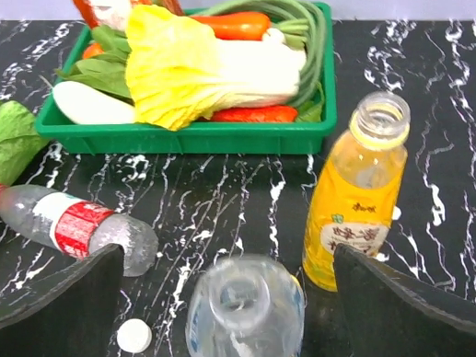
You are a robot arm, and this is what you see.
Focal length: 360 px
[request] Looking from the gripper camera, is the red label or the yellow bottle the one farther from the fingertips?
[1] the red label
[2] the yellow bottle
[reply] [1]
[request] Horizontally in the image, is the white cap seen at 133,334 on the left or the right of the yellow bottle?
[1] left
[2] right
[reply] [1]
[request] quick depth q: does the white cap seen at 133,334 need to go farther from the cam or closer to the cam to get to the yellow bottle?
[1] farther
[2] closer
[reply] [2]
